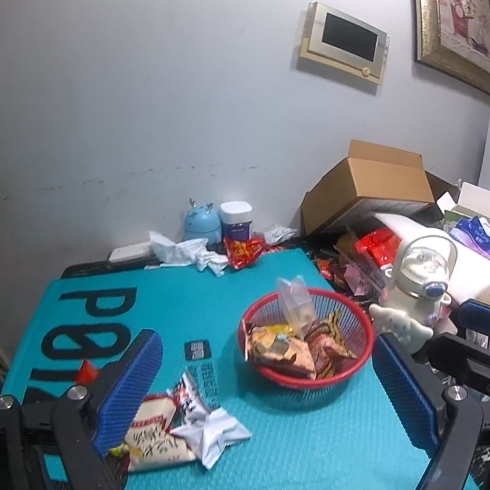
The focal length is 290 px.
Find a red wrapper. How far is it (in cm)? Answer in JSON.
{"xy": [241, 253], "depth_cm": 59.0}
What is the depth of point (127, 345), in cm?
39.4
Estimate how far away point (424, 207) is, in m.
0.584
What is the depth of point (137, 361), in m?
0.089
